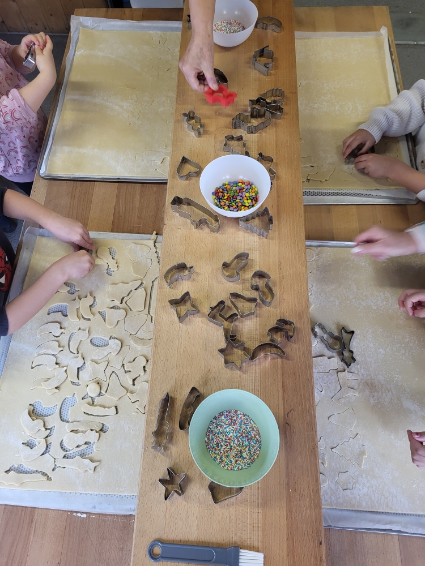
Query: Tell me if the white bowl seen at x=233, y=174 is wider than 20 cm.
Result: no
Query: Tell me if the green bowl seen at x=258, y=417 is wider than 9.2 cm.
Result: yes
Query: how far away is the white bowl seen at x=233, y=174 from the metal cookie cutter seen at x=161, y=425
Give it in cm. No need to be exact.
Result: about 46 cm
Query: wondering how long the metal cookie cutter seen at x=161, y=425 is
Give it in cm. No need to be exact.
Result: about 9 cm
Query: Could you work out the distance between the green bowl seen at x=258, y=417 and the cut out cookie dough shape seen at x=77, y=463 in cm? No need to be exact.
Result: about 41 cm
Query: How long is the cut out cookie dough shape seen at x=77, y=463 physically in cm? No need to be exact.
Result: about 8 cm
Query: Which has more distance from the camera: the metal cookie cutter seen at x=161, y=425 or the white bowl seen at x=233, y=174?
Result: the white bowl
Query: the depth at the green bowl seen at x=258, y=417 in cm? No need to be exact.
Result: about 72 cm
